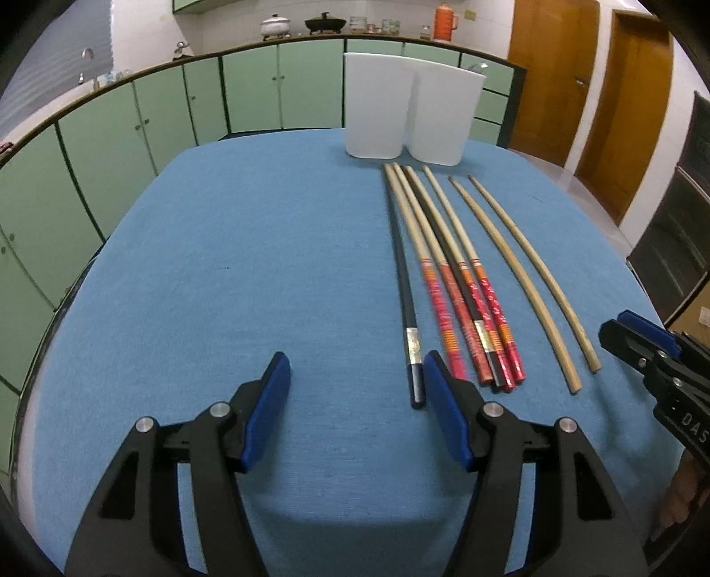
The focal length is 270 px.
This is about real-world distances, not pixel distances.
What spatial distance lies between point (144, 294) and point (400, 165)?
27.0 cm

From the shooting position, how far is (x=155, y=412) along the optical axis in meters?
0.102

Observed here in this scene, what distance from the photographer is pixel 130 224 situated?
8.20 inches

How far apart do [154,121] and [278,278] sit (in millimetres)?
1633

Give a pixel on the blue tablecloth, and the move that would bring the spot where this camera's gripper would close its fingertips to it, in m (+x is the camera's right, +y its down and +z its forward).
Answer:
[249, 266], offset (-0.071, -0.051, 0.040)

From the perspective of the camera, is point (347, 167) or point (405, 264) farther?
point (347, 167)

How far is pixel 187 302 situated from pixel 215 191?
0.146 metres

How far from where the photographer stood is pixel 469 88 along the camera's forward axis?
21.1 centimetres

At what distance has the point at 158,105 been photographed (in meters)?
0.945

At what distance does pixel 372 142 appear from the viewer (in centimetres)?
27.1

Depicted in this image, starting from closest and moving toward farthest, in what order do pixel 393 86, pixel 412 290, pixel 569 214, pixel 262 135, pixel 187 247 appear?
pixel 412 290, pixel 187 247, pixel 393 86, pixel 569 214, pixel 262 135

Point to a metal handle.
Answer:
[477, 68]

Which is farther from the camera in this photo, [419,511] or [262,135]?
[262,135]

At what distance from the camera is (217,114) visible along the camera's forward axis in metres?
1.537

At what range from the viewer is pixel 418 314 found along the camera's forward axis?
15.1 cm

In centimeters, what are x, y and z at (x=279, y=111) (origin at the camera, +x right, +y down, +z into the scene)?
(-56.9, -133.1, 164.2)

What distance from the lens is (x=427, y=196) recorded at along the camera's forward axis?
0.743 ft

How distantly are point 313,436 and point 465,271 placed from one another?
0.130 metres

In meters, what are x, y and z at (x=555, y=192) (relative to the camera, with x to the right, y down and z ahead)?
(0.279, -0.139, 0.289)
